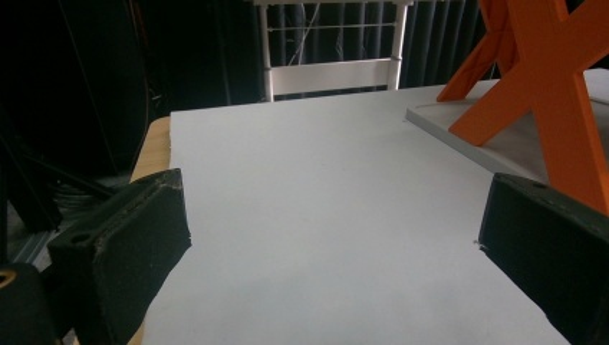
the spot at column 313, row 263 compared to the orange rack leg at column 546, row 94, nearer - the spot at column 313, row 263
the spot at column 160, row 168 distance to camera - 12 in
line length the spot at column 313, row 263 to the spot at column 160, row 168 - 8 in
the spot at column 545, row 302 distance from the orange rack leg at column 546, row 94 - 7 in
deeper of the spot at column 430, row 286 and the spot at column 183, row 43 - the spot at column 183, row 43
